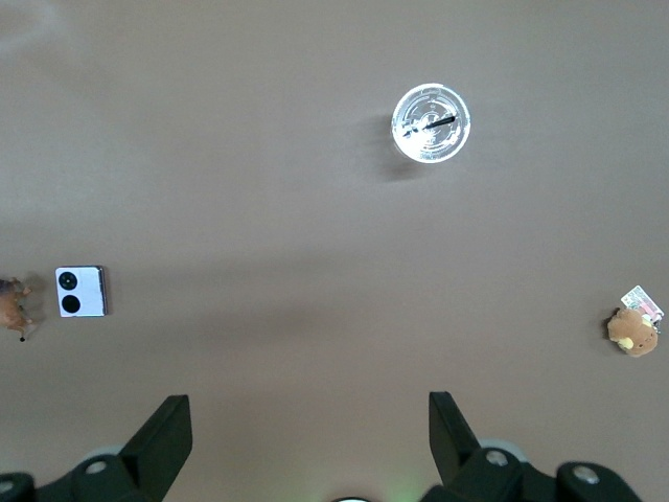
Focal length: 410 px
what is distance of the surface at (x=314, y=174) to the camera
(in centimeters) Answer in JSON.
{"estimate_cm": 65.5}

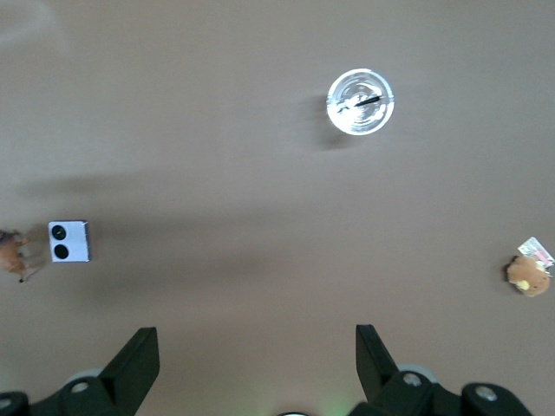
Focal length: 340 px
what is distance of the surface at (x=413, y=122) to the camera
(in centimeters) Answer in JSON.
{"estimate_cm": 63.8}

